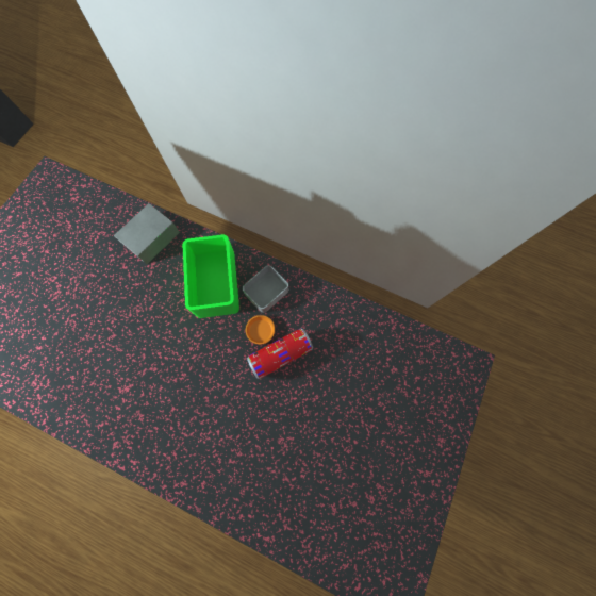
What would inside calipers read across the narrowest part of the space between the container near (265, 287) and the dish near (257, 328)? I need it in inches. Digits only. 0.4
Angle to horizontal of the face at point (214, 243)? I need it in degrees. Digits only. 88
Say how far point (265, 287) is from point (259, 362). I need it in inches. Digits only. 7.3
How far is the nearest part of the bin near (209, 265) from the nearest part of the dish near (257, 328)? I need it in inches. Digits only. 1.5
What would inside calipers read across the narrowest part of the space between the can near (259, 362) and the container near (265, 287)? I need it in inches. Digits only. 3.0
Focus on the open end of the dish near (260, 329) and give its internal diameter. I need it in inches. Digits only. 2.3
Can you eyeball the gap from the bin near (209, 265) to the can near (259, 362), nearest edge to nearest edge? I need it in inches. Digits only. 4.2
